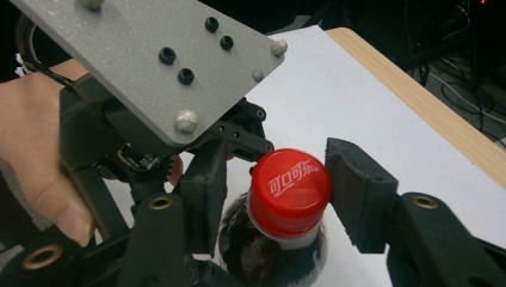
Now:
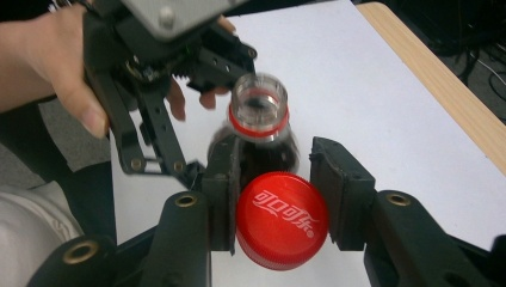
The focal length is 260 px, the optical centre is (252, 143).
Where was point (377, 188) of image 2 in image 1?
hidden
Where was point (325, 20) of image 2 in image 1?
[299, 47]
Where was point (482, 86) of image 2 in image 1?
[438, 96]
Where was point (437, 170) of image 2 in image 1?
[433, 182]
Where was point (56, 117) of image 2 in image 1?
hidden
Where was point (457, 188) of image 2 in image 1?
[455, 198]
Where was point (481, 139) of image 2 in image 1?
[463, 147]
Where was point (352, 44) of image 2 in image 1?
[329, 67]
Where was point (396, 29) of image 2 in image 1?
[365, 50]
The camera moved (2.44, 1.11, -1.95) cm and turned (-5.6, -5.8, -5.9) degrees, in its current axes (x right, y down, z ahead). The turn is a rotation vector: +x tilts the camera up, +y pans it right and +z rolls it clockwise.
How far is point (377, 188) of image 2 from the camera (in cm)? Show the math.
Match in image 1: hidden, so can't triangulate
Depth by eye ≈ 33.2 cm
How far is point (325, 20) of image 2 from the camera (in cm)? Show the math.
Match in image 1: (299, 47)
Lens distortion: small
Without the rotation = (299, 47) rotated by (5.6, 5.8, 5.9) degrees = (341, 21)
Shift in x = 341 - 325 = 16 px
Pixels from centre = 341 - 252 = 89 px
Depth = (focal length · move right - pixels from centre · move ahead) / shift = (260 · 2.44 - 89 · (-1.95)) / 16 = (634.4 - (-173.55)) / 16 = 807.95 / 16 = 50.5 cm
